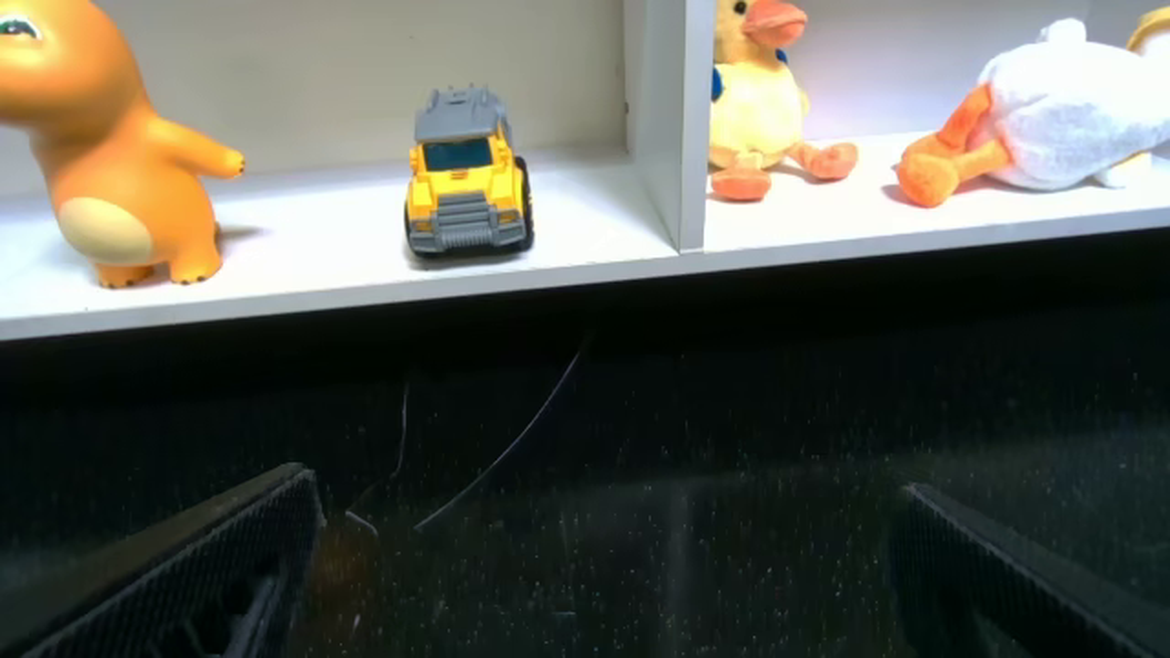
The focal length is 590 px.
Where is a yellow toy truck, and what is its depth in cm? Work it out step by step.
Pixel: (470, 174)
Endpoints: (412, 174), (525, 167)
Size in pixels = sqrt((525 - 412)**2 + (174 - 167)**2) = 113 px
Actual size ~ 5.6 cm
Distance from the camera = focal length * actual size / size in pixels = 590 * 5.6 / 113 = 29.2 cm
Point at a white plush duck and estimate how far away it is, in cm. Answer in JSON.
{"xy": [1042, 117], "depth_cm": 29.6}
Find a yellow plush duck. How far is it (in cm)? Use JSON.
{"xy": [768, 99], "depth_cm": 34.6}
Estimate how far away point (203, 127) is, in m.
0.437
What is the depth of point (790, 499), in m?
0.282
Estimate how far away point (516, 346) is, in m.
0.401
